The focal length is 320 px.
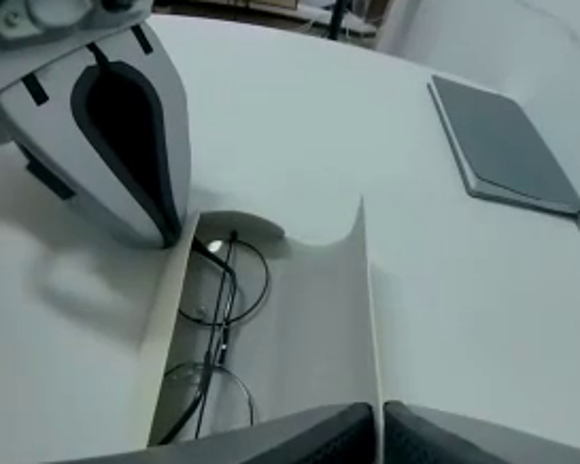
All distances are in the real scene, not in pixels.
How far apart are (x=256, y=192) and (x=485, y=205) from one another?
204 millimetres

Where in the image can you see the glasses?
[217, 343]

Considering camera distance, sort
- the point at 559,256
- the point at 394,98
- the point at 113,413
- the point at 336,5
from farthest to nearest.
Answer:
1. the point at 336,5
2. the point at 394,98
3. the point at 559,256
4. the point at 113,413

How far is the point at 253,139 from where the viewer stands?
0.896ft

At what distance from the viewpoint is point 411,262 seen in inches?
8.45

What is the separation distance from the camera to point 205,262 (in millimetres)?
194

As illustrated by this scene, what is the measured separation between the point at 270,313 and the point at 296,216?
0.248 ft

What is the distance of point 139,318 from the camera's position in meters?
0.176

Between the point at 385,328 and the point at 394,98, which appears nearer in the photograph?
the point at 385,328

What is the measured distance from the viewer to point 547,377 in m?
0.164

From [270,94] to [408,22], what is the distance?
1103mm

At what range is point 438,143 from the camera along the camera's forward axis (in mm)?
306

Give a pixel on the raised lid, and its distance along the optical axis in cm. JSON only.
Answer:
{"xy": [321, 303], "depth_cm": 18.8}

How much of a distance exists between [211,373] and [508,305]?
20.6cm

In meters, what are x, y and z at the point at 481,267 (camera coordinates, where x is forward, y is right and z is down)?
(0.217, 0.146, 0.027)

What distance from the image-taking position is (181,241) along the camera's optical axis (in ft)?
0.601

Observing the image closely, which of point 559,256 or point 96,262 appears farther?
point 559,256

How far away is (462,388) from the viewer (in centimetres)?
16.2

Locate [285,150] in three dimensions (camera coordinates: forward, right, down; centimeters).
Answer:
(27.0, -0.5, -6.8)
